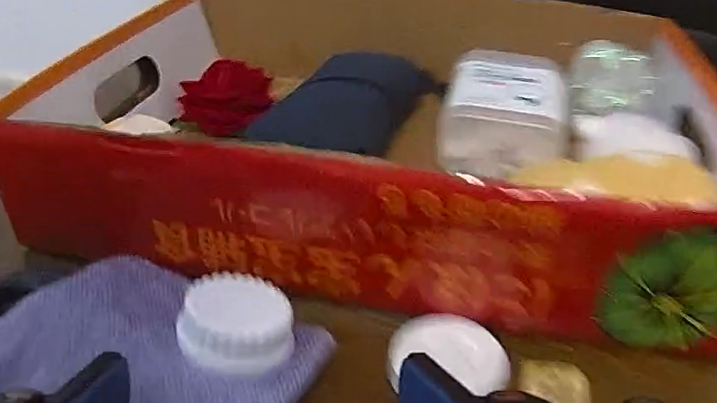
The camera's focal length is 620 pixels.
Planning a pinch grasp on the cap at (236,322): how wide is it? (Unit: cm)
Approximately 3.9 centimetres.
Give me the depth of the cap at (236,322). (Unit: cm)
Approximately 19.9 centimetres.
